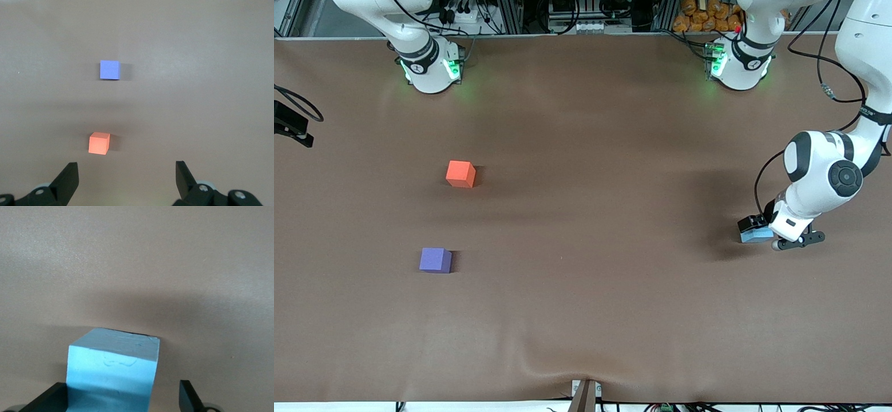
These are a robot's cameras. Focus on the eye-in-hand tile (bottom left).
**Up-down offset from the TCP line to the blue block @ (x=111, y=382), per the wrist camera, in cm? Roughly is fine. Say it as you would aloud.**
Up two centimetres.

